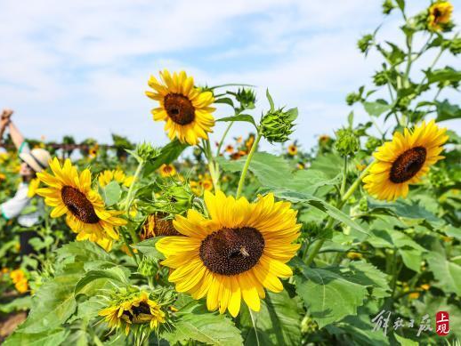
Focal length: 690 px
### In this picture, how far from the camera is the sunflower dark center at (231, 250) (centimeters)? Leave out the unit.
77.8

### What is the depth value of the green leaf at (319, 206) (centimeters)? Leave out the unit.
80.0

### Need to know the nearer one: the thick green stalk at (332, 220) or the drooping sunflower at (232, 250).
drooping sunflower

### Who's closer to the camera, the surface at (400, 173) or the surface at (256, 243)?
surface at (256, 243)

